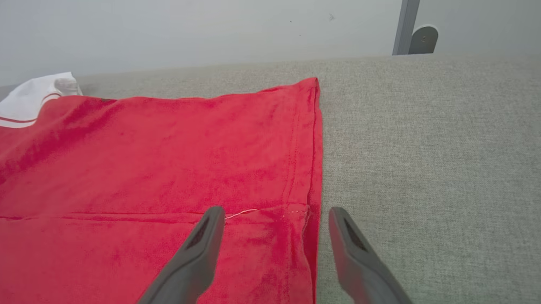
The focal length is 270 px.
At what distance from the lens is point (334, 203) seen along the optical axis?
0.181 metres

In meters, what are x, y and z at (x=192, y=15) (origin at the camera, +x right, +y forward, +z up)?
(-0.135, 0.469, 0.234)

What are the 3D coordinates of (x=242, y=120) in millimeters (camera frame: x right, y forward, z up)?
(-25, 243, 28)

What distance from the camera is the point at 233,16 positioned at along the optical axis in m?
0.458

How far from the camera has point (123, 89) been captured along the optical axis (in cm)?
32.6

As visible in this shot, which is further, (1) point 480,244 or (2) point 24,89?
(2) point 24,89

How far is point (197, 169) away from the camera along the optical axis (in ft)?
0.705

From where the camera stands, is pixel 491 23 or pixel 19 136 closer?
pixel 19 136

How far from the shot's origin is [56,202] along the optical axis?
222mm

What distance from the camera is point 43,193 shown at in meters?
0.232

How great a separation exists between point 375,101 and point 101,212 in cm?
24.7

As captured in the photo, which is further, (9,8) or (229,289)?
(9,8)

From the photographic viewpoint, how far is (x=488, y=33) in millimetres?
480

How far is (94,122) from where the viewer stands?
26.6cm

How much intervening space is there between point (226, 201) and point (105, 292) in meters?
0.095

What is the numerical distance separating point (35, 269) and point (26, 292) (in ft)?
0.050

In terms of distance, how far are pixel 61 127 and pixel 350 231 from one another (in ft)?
0.950

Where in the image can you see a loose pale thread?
[240, 213]
